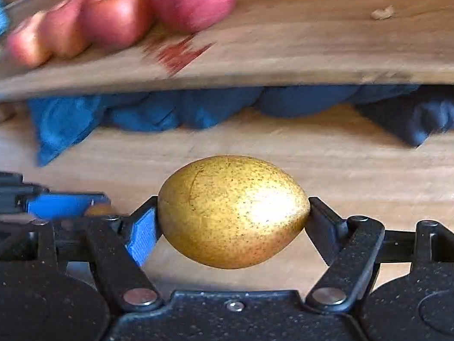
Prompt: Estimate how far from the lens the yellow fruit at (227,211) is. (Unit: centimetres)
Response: 11.5 centimetres.

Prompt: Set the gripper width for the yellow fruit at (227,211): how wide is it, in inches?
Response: 2.4 inches.

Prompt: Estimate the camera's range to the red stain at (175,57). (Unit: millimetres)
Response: 253 millimetres.

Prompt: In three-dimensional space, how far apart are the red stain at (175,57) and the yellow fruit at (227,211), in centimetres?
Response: 16.9 centimetres.

